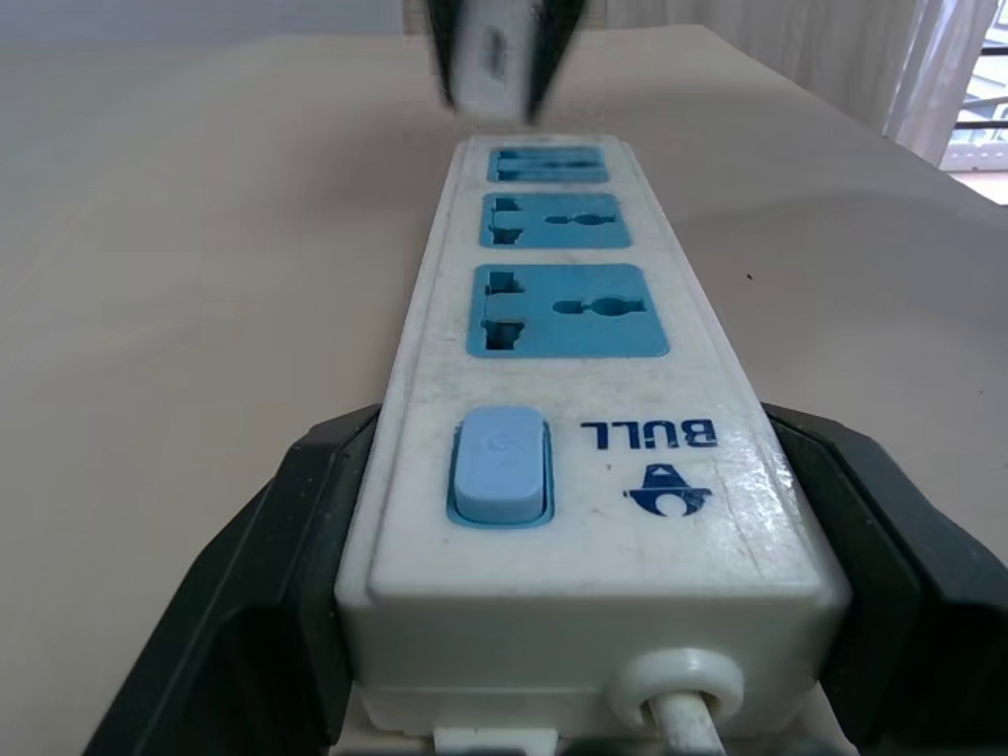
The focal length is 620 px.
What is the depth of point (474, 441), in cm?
7.9
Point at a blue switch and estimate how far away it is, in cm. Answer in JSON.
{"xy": [501, 455], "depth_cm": 7.7}
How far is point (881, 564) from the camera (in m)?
0.063
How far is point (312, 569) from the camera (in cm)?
6.3
